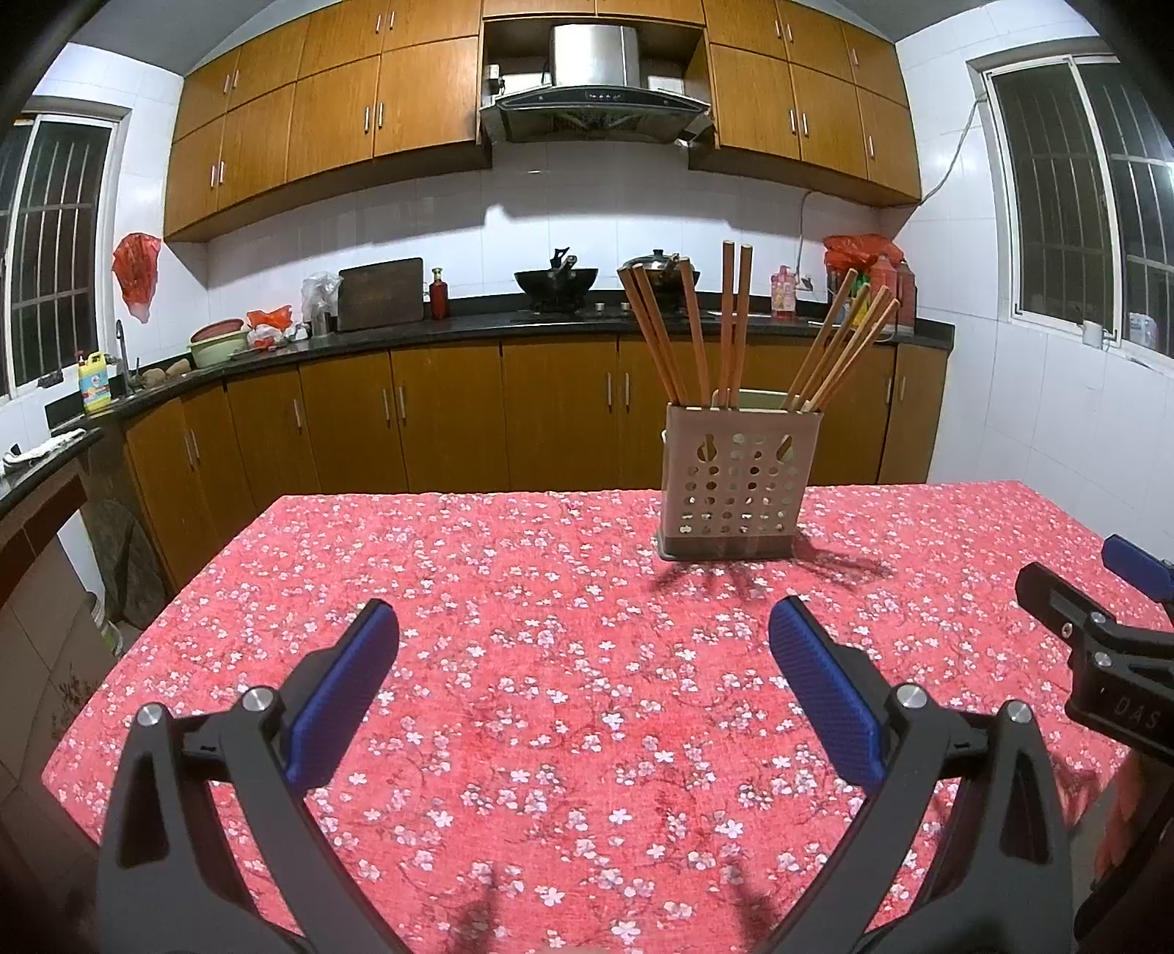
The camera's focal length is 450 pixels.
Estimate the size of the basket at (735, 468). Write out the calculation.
Physical size ≈ 15.1 cm
Edge pixels: (735, 559), (745, 390)
Size in the image = √((745 − 735)² + (559 − 390)²) = 169 px
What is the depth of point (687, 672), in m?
0.268
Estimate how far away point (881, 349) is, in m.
1.440
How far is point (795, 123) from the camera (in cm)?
124.8
